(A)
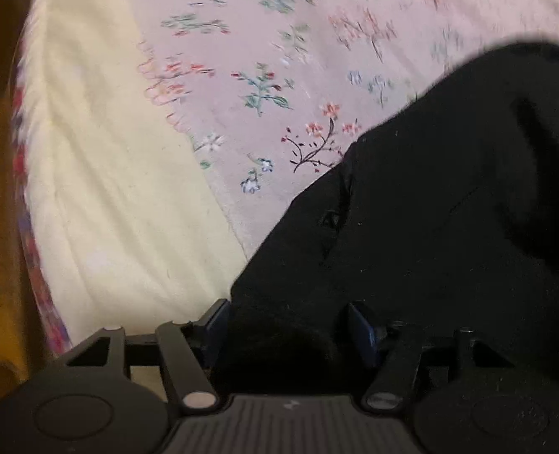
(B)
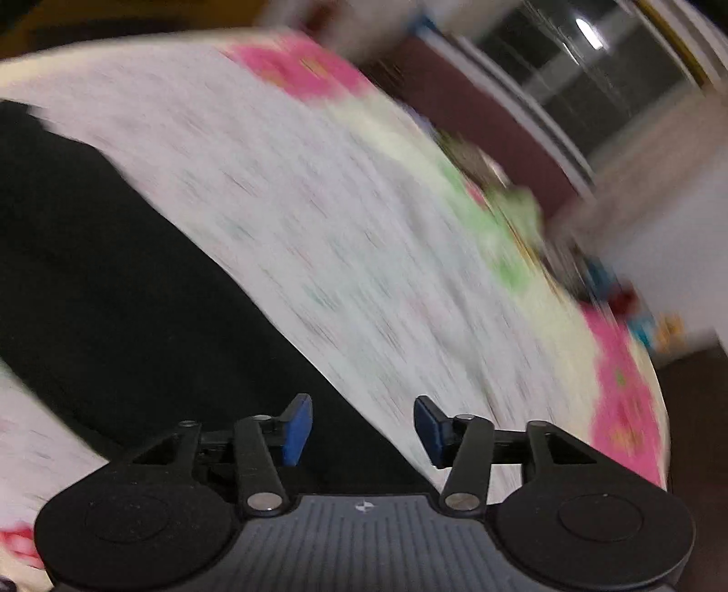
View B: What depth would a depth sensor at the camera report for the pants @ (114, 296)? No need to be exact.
That's 9 inches.
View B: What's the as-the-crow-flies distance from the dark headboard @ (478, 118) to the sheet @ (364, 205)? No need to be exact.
Around 65 inches.
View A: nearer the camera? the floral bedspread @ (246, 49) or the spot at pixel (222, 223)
The spot at pixel (222, 223), it seems.
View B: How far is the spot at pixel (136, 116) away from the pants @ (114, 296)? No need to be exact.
Estimated: 12 inches.
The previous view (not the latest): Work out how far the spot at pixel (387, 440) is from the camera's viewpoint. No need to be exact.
2 inches.
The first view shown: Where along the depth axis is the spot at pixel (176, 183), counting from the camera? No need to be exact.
Around 6 inches.
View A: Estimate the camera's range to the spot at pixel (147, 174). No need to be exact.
Roughly 6 inches from the viewpoint.
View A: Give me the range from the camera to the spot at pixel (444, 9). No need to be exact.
Depth: 9 inches.
